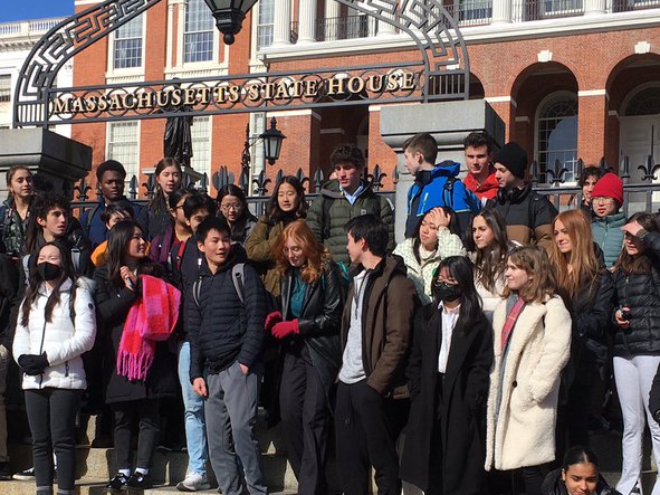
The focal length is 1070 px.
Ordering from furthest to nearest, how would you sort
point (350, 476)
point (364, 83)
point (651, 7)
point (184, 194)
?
1. point (651, 7)
2. point (364, 83)
3. point (184, 194)
4. point (350, 476)

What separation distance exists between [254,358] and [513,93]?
33.2 metres

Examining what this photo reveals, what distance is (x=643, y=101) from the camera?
40.0m

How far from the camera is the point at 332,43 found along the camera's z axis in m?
40.4

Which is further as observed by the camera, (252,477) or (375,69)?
(375,69)

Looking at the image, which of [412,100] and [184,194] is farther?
[412,100]

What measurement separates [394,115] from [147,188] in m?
2.36

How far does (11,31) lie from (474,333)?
53.1 metres

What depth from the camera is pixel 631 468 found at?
645 cm

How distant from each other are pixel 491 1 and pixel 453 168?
116 feet

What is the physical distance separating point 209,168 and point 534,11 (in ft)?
46.0

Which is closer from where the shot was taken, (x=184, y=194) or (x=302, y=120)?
(x=184, y=194)

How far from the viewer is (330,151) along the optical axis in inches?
1644

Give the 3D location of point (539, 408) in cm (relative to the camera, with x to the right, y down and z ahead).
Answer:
(119, 91, 599)

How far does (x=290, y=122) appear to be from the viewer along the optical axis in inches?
1575

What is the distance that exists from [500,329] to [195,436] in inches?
88.4

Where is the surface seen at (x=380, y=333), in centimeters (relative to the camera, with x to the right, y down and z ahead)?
(31, 53, 656)

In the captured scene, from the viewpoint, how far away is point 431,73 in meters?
9.31

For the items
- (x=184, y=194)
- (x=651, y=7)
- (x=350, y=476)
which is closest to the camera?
(x=350, y=476)

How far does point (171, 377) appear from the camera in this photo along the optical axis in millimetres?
7395

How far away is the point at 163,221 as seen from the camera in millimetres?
8754

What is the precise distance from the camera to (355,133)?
4130 cm

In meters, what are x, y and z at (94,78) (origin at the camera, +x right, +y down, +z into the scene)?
(-10.18, -7.24, 46.64)
